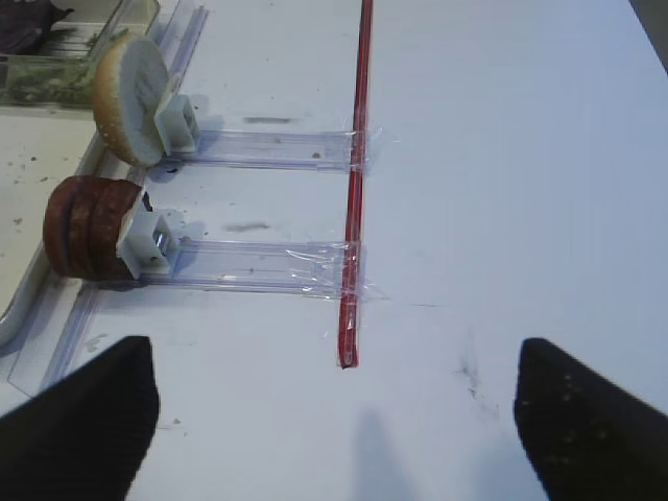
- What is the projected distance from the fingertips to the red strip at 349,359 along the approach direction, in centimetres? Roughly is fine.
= 15
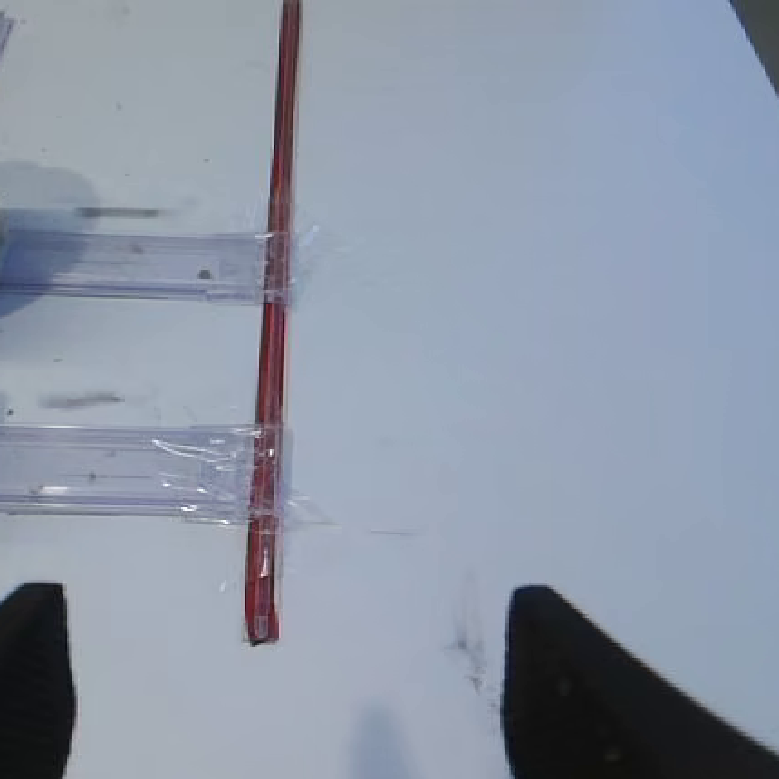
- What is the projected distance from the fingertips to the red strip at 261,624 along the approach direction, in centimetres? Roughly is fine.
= 15
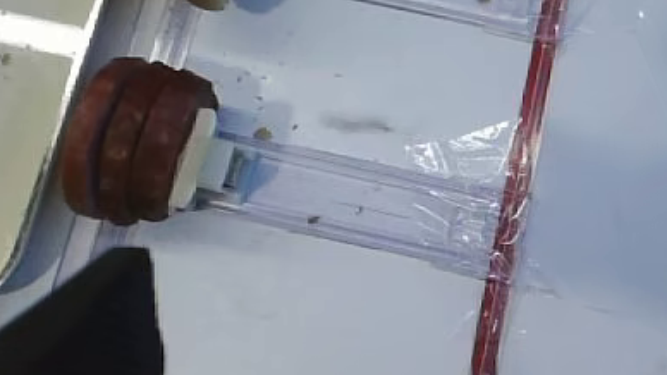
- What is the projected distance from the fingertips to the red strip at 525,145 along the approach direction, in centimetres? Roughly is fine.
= 24
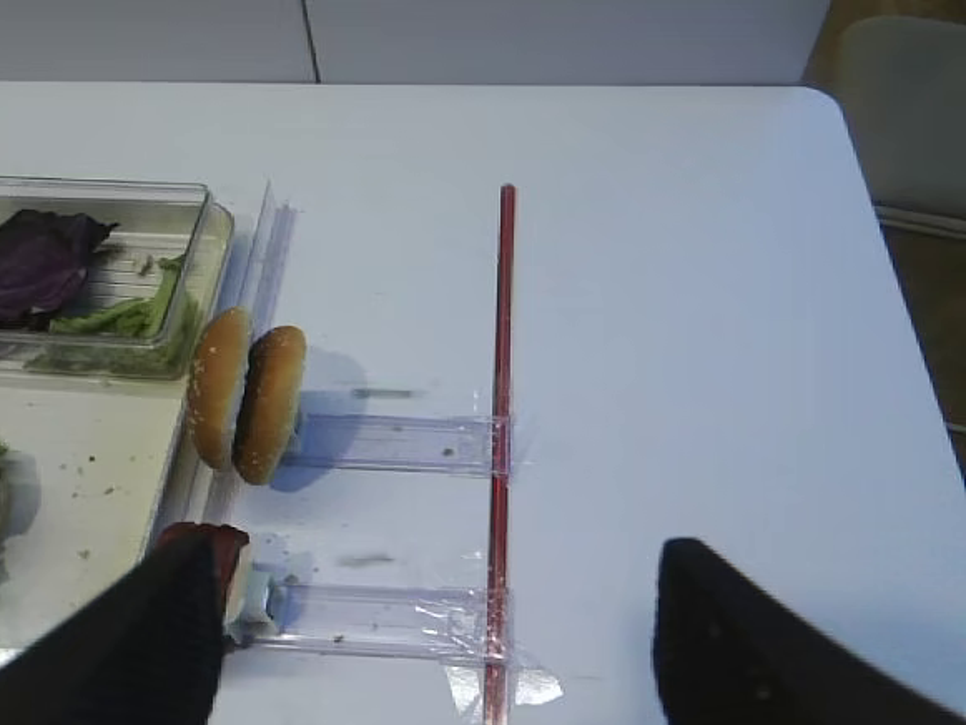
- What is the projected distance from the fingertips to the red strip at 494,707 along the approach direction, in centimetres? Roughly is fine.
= 23
